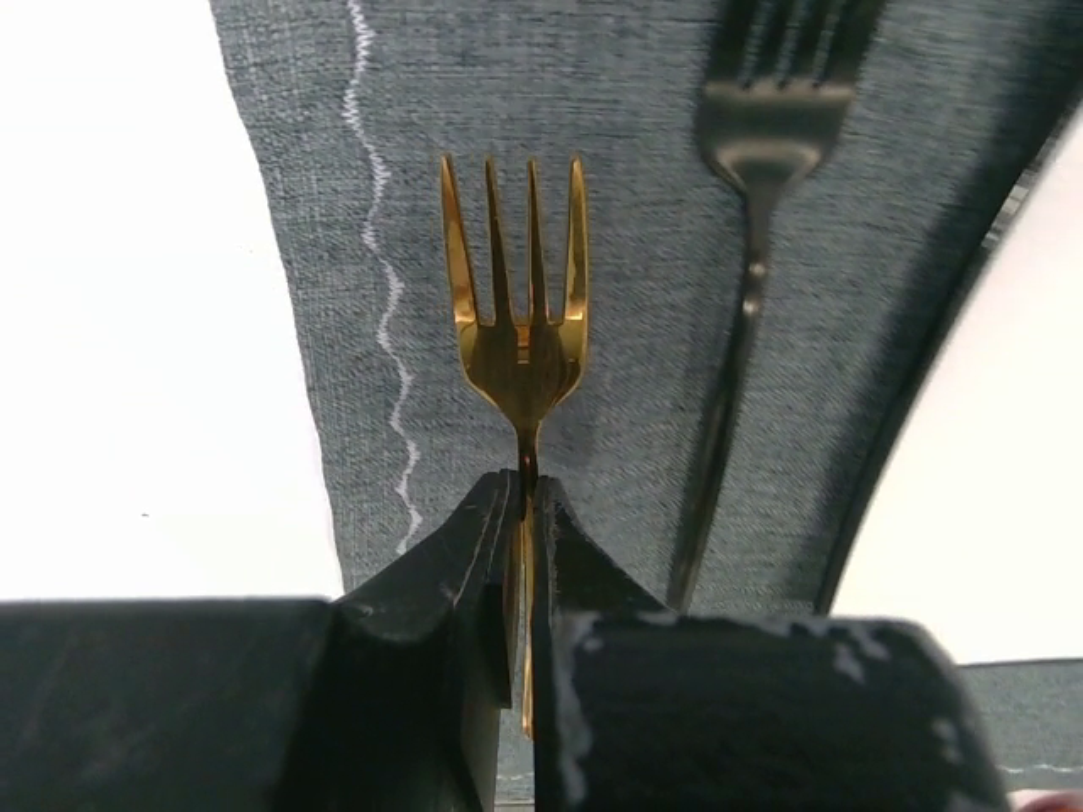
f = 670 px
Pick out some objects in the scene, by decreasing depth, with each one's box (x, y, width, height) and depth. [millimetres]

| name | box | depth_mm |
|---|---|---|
| gray cloth placemat | [961, 660, 122, 128] | 255 |
| white plate | [833, 115, 250, 548] | 177 |
| gray cloth placemat | [212, 0, 871, 614] | 114 |
| black fork | [667, 0, 218, 611] | 113 |

